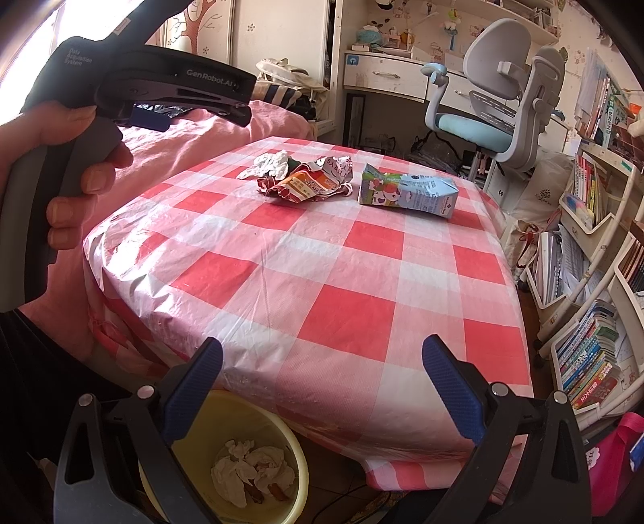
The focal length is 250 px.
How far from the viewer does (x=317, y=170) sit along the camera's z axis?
1.048 feet

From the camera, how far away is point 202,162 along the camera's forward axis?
40.7 cm

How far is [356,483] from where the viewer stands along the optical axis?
35.6 centimetres

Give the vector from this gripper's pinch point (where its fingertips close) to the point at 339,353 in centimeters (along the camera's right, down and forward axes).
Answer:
(0.9, 1.3, 1.4)

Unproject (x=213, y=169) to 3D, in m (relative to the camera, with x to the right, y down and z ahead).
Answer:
(-0.186, -0.174, 0.373)

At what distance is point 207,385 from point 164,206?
280 mm

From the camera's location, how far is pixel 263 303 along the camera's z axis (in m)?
0.17

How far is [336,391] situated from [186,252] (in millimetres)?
177

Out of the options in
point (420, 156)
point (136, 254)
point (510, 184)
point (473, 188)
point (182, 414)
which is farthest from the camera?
point (420, 156)

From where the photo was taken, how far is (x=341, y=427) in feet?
0.40

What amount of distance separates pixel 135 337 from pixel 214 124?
488 millimetres

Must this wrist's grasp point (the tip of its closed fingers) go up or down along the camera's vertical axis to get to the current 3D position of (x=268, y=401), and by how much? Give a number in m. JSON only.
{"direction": "down", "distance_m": 0.044}

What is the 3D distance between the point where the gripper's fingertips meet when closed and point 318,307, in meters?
0.04

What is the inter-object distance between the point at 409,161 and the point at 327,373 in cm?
147.8

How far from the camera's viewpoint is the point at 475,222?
293 millimetres

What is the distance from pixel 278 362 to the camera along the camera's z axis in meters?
0.14

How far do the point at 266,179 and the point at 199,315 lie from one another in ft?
0.72

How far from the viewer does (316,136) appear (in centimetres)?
82.9

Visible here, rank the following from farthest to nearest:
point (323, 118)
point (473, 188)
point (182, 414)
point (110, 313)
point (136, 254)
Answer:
point (323, 118) > point (473, 188) > point (110, 313) > point (136, 254) > point (182, 414)

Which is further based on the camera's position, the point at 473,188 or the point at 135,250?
the point at 473,188

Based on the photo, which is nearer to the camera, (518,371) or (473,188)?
(518,371)

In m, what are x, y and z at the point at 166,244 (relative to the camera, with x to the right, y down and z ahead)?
(-0.155, -0.026, 0.213)

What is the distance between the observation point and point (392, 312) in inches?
6.73

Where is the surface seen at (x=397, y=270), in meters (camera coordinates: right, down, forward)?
(0.065, 0.000, 0.207)

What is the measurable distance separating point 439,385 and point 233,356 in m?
0.12

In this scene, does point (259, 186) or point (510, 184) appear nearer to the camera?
point (259, 186)

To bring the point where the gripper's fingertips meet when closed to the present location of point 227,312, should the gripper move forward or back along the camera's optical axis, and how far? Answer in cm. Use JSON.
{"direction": "forward", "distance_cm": 3.1}
